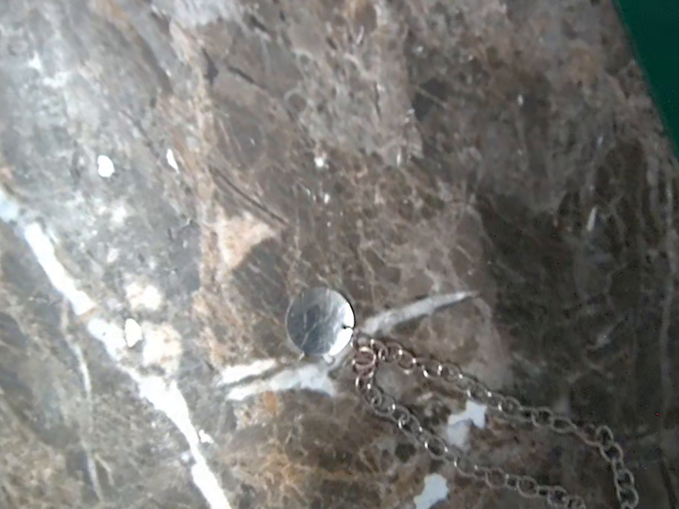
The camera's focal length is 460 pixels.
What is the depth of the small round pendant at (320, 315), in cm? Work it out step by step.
True size: about 1.8 cm
Endpoints: (320, 287), (320, 356)
Apparent size = 356 - 287 = 69 px
Distance = focal length * true size / apparent size = 460 * 1.8 / 69 = 12.0 cm
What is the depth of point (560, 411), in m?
0.134
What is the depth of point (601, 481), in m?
0.138
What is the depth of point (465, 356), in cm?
12.9
